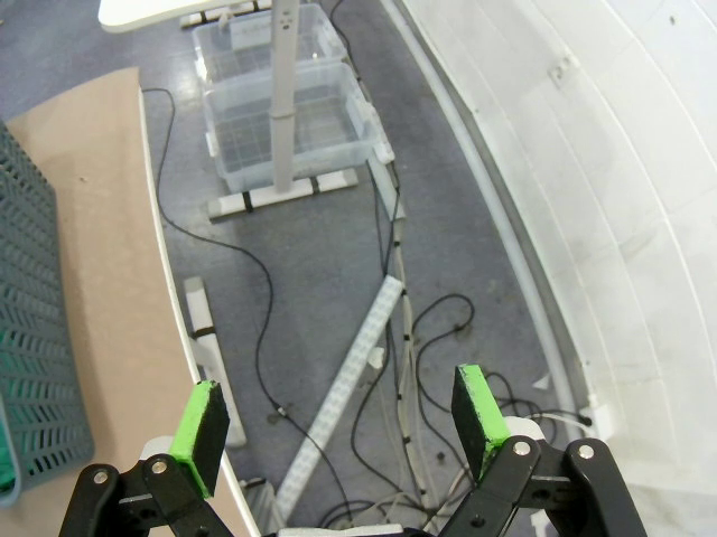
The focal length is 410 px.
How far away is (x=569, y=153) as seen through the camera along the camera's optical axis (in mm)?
1053

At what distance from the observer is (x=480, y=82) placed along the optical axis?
135.2 centimetres

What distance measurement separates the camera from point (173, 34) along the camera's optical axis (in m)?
1.465

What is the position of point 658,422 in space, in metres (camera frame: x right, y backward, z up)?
(0.884, -0.914, -0.422)

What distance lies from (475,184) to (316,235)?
0.633 m

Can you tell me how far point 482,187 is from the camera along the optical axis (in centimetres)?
145.5

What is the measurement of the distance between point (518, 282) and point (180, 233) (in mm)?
1171

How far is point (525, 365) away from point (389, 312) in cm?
51.6

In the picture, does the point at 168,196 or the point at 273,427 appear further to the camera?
the point at 168,196

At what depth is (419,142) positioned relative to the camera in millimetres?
1476

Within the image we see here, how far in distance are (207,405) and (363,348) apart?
3.662 feet

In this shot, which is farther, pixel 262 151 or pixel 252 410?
pixel 262 151

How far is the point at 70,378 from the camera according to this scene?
27.4 cm

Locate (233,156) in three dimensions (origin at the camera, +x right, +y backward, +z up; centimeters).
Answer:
(-43.3, -132.8, 42.9)

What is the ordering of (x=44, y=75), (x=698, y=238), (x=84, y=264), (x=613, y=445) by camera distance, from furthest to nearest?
(x=44, y=75) → (x=613, y=445) → (x=698, y=238) → (x=84, y=264)

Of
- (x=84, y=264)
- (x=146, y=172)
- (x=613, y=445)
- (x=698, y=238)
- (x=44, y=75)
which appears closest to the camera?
(x=84, y=264)

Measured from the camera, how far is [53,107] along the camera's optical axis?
0.351 m

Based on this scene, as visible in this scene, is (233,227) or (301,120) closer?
(233,227)

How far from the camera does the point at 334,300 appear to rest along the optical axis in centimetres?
126.5

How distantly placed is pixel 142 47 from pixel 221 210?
97.7 centimetres

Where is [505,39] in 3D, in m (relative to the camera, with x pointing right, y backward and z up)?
(0.487, -1.121, 0.792)

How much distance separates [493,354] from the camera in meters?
1.293

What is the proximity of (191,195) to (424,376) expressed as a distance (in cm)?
97.6
